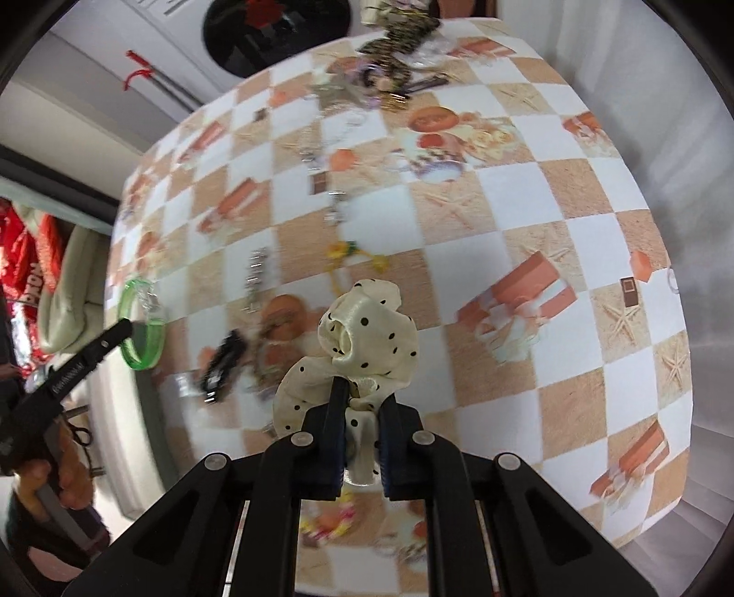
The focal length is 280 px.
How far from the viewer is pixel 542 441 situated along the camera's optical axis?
0.557 ft

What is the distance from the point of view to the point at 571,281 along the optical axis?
18.0cm

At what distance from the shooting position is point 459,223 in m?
0.21

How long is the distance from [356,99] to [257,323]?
27.2 cm

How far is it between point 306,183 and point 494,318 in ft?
0.70

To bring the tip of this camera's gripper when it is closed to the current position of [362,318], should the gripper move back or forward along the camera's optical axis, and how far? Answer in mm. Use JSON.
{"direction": "back", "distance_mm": 34}

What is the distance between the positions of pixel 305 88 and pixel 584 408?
1.536 feet

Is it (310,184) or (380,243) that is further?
(310,184)

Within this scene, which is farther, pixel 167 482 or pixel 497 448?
pixel 167 482

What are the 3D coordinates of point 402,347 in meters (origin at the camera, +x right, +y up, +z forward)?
(0.015, -0.012, 0.100)

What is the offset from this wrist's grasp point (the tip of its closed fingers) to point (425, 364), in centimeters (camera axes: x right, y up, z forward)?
(4.8, -0.2, 7.6)

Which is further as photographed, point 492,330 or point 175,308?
point 175,308

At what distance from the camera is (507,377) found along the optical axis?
187 mm

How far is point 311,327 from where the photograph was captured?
0.770 feet

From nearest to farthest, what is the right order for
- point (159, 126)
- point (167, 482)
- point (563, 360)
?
point (563, 360) → point (167, 482) → point (159, 126)

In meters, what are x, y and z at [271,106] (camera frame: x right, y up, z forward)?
(-0.121, 0.281, 0.295)

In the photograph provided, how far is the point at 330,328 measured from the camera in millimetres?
115

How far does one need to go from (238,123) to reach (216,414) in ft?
1.25

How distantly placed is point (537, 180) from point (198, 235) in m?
0.37

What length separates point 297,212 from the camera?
10.08 inches

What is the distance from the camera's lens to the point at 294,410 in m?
0.13

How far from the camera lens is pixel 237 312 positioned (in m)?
0.26

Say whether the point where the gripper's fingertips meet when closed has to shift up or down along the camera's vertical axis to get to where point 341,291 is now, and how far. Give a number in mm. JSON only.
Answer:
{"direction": "up", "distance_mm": 54}

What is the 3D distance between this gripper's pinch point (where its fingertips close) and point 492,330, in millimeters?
120

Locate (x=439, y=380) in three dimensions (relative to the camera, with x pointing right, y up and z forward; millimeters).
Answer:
(59, -50, 201)

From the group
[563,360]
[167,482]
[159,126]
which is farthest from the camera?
[159,126]

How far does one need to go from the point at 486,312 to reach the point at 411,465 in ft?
0.53
